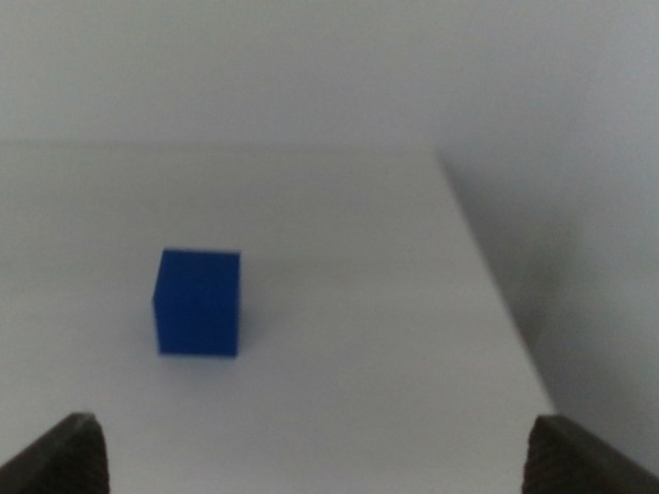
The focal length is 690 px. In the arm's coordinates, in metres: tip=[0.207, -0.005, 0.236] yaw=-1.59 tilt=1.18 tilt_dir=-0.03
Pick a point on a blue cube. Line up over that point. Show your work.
Blue cube: at (201, 300)
Going straight down, the gripper lands: below the picture
Offset right in the picture ≈ -0.049 m
Offset up in the picture ≈ 0.228 m
Picture right, in the arm's axes = (cos(yaw), sin(yaw)) = (cos(-1.59), sin(-1.59)) = (-0.019, -1.000)
Picture up, in the arm's axes = (-sin(yaw), cos(yaw)) = (1.000, -0.019)
Move = offset right · picture right + offset up · picture up = -0.049 · (-0.019, -1.000) + 0.228 · (1.000, -0.019) = (0.229, 0.045) m
New position = tip + move = (0.207, -0.005) + (0.229, 0.045) = (0.436, 0.040) m
Length of the move = √(0.229² + 0.045²) = 0.233 m
Lined up already (within 0.02 m)? 0.233 ≥ 0.02, so no
